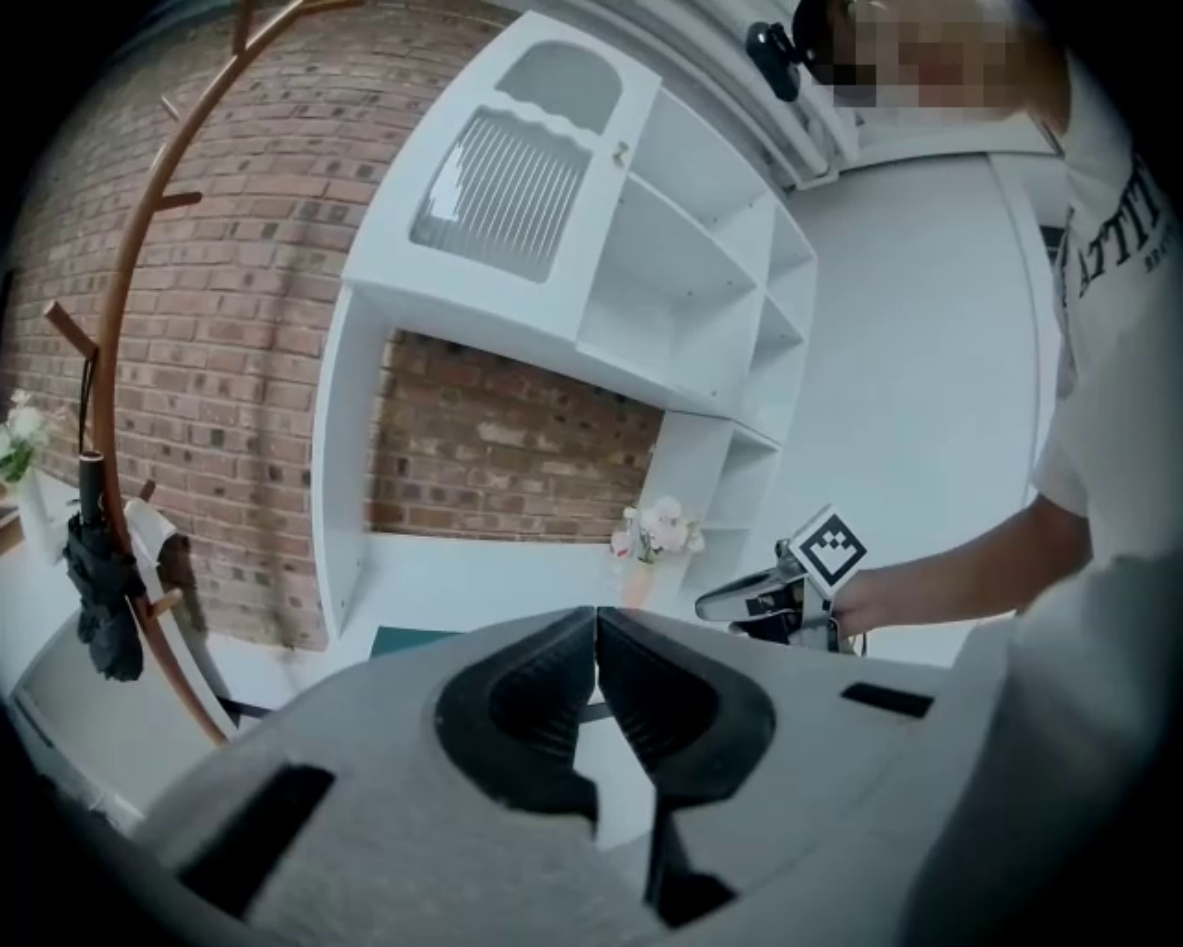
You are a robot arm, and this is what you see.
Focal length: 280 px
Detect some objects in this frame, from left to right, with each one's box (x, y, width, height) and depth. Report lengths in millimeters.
1. green mat: [370, 627, 88, 31]; 303 mm
2. pink flower vase: [621, 559, 35, 51]; 649 mm

